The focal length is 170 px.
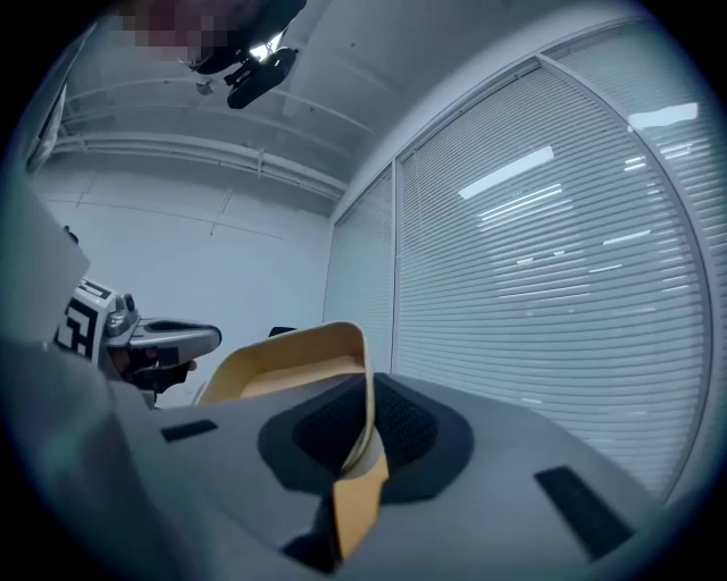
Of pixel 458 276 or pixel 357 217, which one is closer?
pixel 458 276

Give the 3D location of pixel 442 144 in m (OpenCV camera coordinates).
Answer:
(0.413, -0.782, 0.729)

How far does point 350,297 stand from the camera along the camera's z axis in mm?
1299

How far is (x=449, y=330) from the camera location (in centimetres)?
58.6

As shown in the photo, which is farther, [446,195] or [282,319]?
[282,319]

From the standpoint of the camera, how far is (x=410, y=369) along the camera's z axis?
0.696 meters

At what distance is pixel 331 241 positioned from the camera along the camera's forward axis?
1.995m

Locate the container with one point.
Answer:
(278,365)

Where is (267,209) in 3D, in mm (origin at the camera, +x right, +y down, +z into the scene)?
(-1241, -992, 1875)

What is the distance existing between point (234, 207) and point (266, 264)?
34.04 inches

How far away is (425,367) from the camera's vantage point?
0.637m

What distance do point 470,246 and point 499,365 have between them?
1.352 ft

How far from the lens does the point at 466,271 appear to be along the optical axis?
568 mm

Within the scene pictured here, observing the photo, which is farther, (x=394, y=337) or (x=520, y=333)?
(x=394, y=337)

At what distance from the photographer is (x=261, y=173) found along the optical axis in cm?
153.9

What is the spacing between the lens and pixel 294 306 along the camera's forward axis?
1859 millimetres

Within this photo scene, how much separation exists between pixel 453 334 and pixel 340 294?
3.524 ft

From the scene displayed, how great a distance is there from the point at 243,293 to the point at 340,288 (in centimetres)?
109.0
